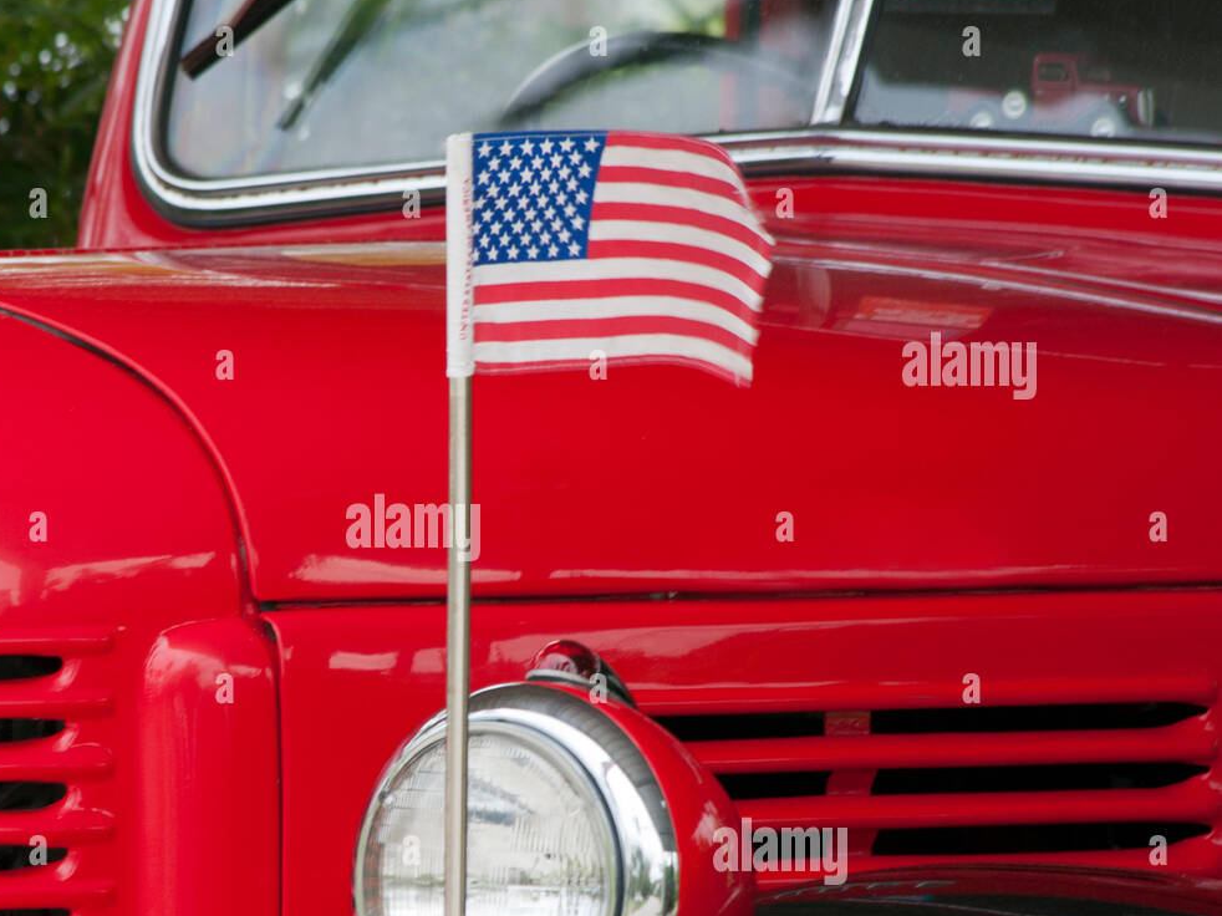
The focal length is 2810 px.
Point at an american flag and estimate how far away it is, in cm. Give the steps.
Location: (600, 254)
Endpoints: (447, 238), (768, 266)
Span in pixels = sqrt((768 - 447)**2 + (266 - 238)**2) = 322 px
Physical span ~ 16.4 cm
Depth = focal length * physical span / span in pixels = 2810 * 16.4 / 322 = 143.1 cm
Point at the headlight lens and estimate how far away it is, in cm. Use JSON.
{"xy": [505, 884], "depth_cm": 140.1}
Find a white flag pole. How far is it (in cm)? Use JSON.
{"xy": [454, 588], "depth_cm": 134.7}
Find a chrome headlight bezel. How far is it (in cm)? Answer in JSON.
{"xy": [624, 858], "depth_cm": 137.6}
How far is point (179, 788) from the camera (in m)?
1.55
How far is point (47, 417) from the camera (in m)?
1.58
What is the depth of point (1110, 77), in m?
2.09
